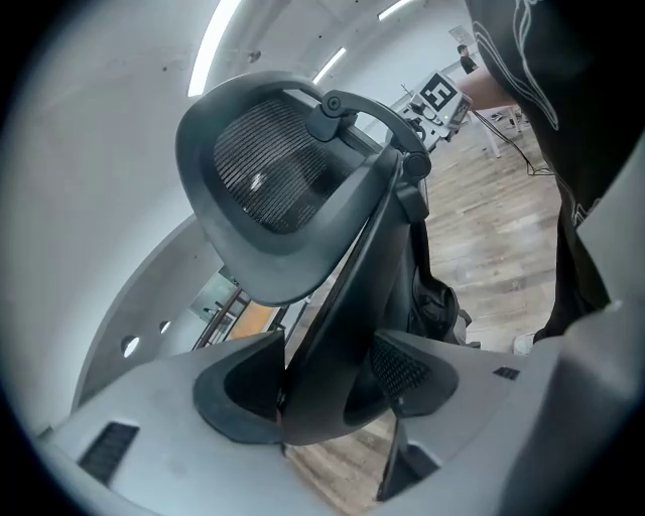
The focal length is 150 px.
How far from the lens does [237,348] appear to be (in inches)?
2.64

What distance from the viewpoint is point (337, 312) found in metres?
0.095

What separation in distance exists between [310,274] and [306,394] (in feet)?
0.278

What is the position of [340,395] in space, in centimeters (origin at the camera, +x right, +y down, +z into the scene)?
(1.2, 10.6, 9.2)

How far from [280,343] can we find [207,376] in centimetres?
5.5

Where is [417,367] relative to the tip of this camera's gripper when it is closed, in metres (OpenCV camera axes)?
(0.039, 0.002, -0.050)

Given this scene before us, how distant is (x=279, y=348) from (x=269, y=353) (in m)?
0.012

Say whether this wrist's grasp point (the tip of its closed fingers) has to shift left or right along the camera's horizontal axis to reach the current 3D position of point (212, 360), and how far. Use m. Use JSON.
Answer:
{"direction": "left", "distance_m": 0.060}

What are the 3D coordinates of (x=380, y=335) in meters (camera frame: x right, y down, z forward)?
(0.039, 0.055, 0.097)

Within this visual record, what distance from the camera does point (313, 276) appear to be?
110 mm

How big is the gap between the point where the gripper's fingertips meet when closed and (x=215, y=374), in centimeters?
8.4

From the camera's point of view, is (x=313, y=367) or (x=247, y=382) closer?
(x=247, y=382)

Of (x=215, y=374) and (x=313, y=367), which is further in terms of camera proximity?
(x=313, y=367)

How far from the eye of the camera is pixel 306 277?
110 mm

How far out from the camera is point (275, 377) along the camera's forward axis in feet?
0.274

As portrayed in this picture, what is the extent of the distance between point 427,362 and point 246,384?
9.1cm

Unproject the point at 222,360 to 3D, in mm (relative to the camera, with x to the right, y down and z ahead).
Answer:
(-48, 48, 55)

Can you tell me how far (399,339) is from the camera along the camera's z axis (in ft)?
0.274

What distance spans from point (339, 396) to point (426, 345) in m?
0.077

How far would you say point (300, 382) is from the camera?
81mm

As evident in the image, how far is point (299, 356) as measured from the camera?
87mm

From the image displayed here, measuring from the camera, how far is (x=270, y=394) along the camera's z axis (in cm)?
7.5
